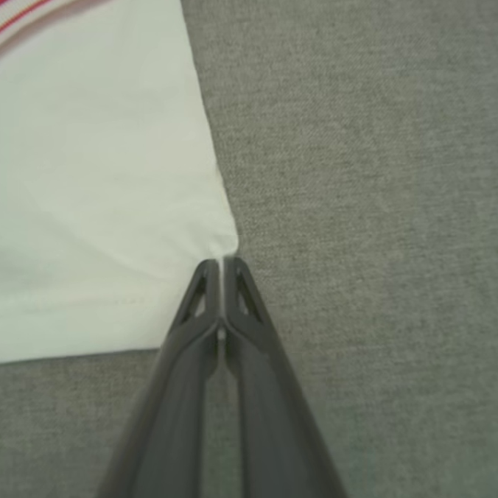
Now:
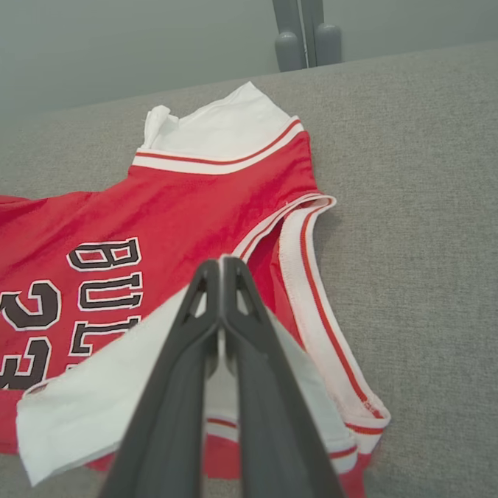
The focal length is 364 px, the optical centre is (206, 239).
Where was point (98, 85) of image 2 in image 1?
out of view
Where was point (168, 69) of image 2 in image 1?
out of view
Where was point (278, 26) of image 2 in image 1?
out of view
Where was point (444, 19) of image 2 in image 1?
out of view
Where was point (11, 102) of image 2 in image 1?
out of view
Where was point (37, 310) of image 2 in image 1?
out of view
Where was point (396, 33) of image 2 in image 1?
out of view
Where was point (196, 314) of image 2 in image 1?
on the gripper
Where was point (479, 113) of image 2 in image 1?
out of view
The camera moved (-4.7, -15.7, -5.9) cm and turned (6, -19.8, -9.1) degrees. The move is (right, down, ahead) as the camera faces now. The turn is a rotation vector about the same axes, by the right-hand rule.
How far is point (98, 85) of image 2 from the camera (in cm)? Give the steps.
In image 1: out of view, so can't triangulate
Depth by eye ≈ 76.8 cm
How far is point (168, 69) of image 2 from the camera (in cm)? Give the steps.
In image 1: out of view, so can't triangulate
Depth by eye ≈ 70.5 cm
